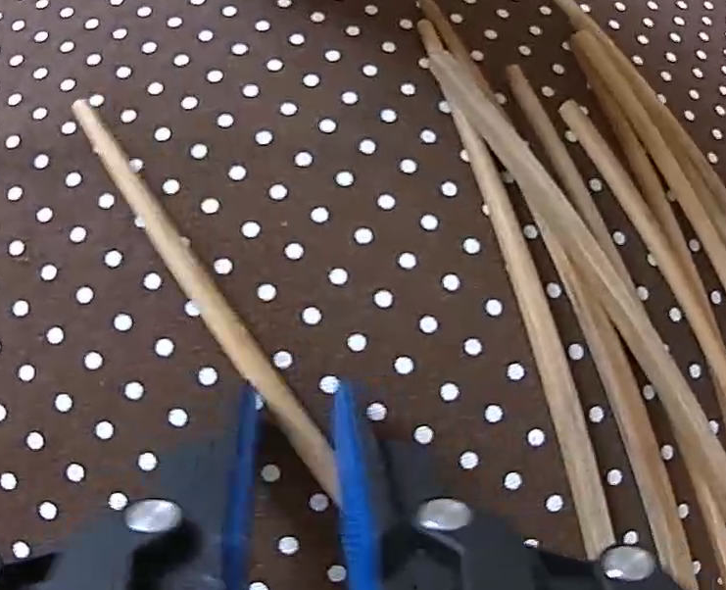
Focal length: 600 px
Input: Point (186,318) from point (421,206), distance? I need it in millimeters.
Output: 62 mm.
Input: I'd like to know the distance between point (114,117) and point (169,448). I need it in millimeters.
Output: 87 mm.
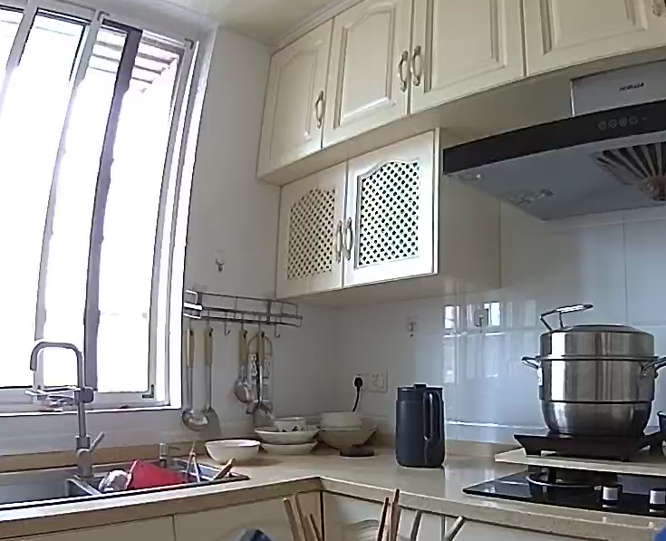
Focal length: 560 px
Input: Point (130,377) from point (230,143), distance? I need it in millimeters.
Output: 916 mm.
Input: I'd like to know the distance between point (113,78) and point (469,442). I need it in millimeters.
Output: 1836 mm.
